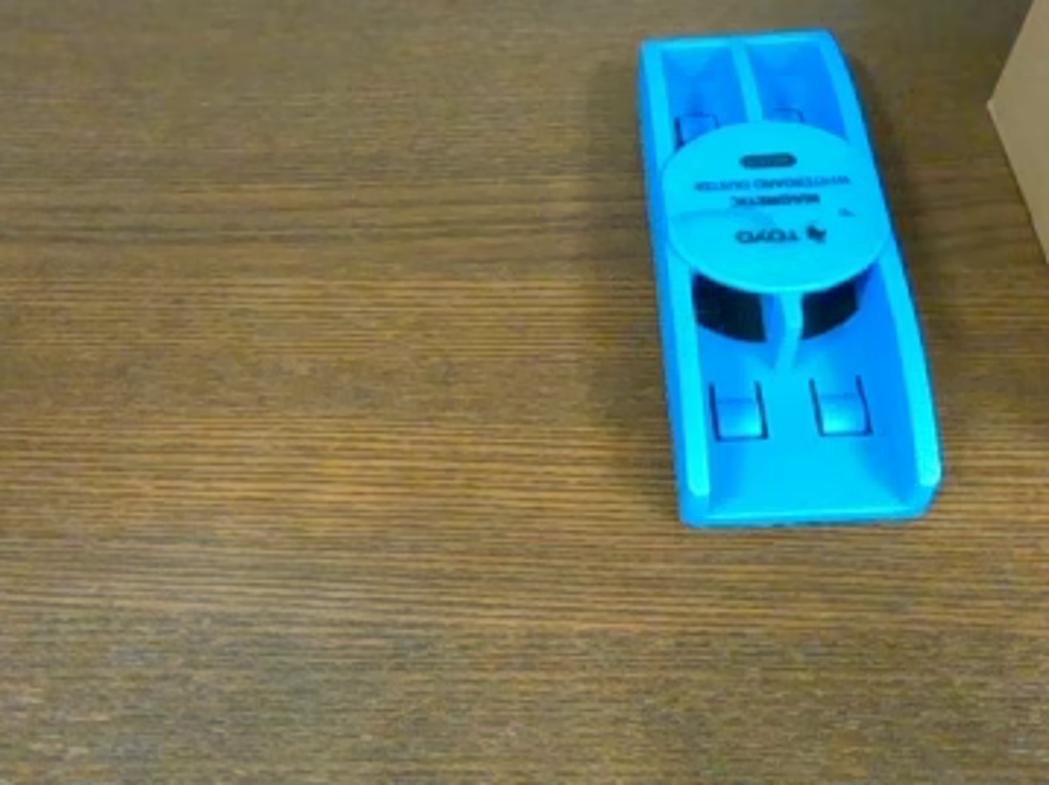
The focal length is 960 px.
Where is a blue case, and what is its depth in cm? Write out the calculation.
Pixel: (804, 411)
Edge pixels: (660, 292), (902, 267)
Size in pixels = sqrt((902 - 660)^2 + (292 - 267)^2) = 243 px
Actual size ≈ 5.3 cm
Depth = focal length * actual size / size in pixels = 960 * 5.3 / 243 = 20.9 cm
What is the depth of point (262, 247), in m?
0.251
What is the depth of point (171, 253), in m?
0.251
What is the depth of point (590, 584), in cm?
20.1
